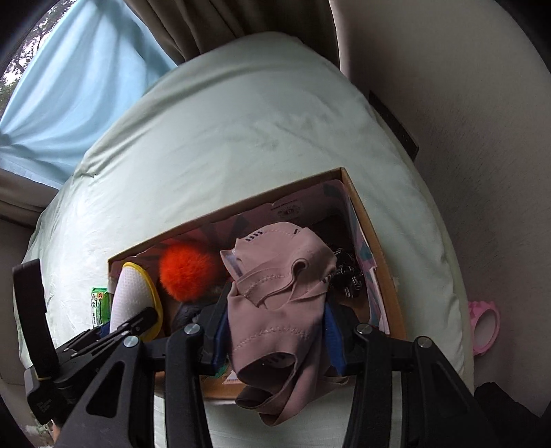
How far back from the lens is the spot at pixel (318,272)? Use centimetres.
10.8 centimetres

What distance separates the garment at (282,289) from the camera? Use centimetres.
10.3 centimetres

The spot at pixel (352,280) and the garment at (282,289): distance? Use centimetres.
12.4 centimetres

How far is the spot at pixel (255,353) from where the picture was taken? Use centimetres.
7.7 centimetres

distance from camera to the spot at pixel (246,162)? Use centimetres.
29.9 centimetres

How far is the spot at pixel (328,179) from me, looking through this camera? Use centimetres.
16.6 centimetres

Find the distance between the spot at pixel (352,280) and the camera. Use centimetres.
20.0 centimetres

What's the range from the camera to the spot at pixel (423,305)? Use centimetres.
18.6 centimetres

